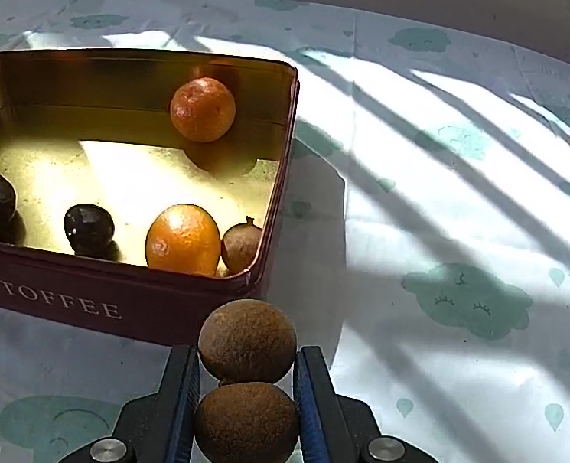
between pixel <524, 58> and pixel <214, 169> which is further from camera pixel <524, 58>
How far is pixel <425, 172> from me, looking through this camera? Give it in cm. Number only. 29.6
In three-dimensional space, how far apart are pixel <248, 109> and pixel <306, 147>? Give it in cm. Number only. 4.7
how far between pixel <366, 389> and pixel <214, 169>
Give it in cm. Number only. 15.7
